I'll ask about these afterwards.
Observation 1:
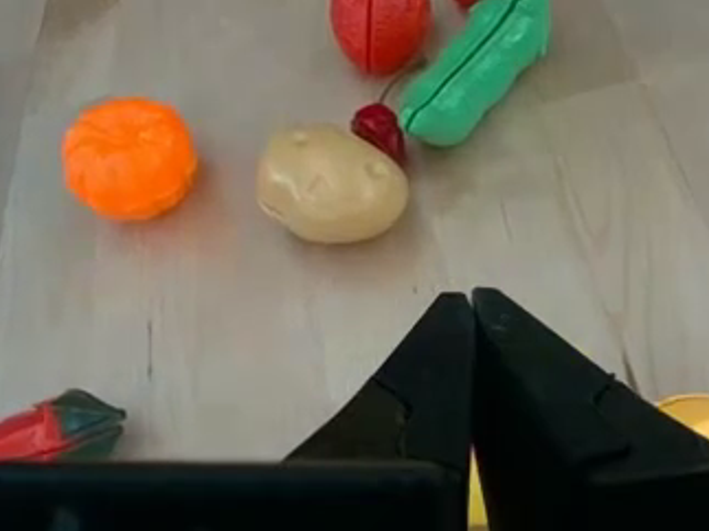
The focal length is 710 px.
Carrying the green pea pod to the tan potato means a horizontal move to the left in the frame.
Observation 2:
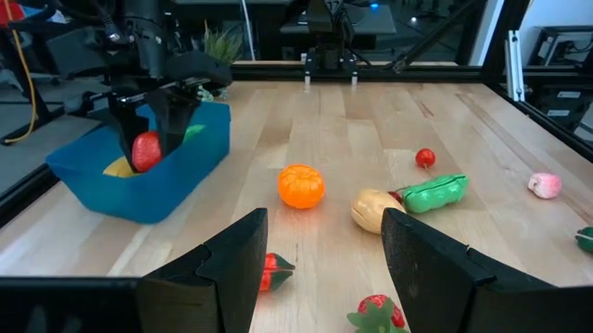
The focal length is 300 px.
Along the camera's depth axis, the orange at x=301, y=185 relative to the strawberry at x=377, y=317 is farther.
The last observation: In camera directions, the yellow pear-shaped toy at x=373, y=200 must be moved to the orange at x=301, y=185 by 0.070 metres to the left, 0.013 metres up and 0.023 metres forward.
